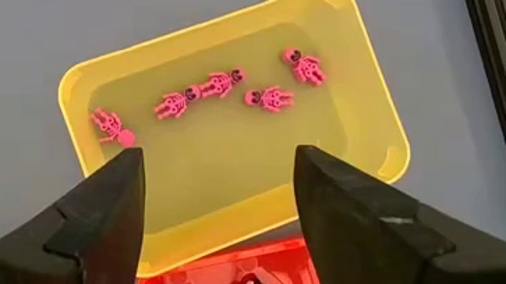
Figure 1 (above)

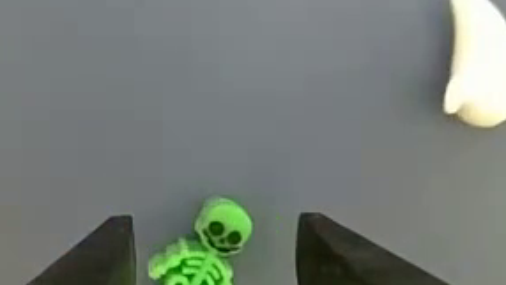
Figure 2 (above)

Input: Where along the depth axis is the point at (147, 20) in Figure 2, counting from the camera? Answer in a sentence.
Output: The range from the camera to the point at (147, 20) in Figure 2 is 130 mm.
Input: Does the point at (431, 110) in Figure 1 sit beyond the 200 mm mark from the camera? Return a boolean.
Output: true
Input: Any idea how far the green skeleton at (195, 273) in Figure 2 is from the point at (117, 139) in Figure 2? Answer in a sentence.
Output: Taking depth into account, the green skeleton at (195, 273) in Figure 2 and the point at (117, 139) in Figure 2 are 36 mm apart.
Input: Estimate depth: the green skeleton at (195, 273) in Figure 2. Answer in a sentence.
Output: The camera's distance to the green skeleton at (195, 273) in Figure 2 comes out to 129 mm.
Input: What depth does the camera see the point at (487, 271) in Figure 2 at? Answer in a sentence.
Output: The camera is separated from the point at (487, 271) in Figure 2 by 157 mm.
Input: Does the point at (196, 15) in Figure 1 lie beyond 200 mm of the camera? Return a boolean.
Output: true
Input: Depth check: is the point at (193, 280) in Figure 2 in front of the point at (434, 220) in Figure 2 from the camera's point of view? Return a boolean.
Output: true
